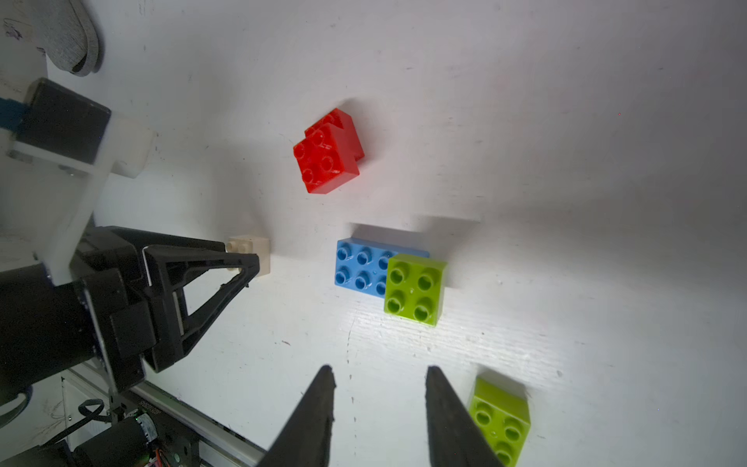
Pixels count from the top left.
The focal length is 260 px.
To face the red studded plastic brick near x=328, y=153 head-on, the hand should translate 2.9cm to the left and 5.6cm up.
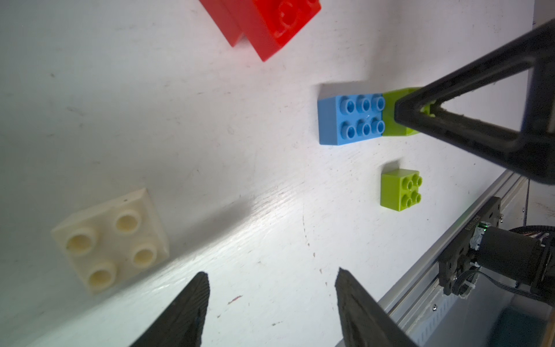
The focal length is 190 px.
To face the blue brick near x=349, y=114 head-on, the hand should translate 5.2cm to the right and 6.0cm up.
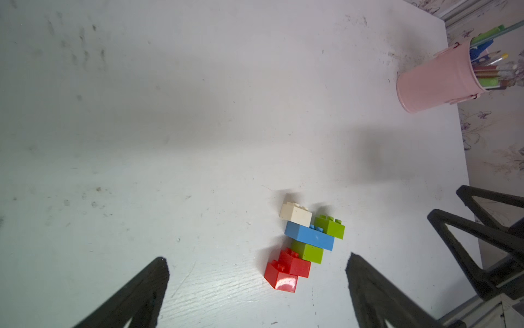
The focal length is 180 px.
To face the red studded plastic brick near x=282, y=280 head-on, the hand should translate 3.0cm to the right and 14.2cm down.
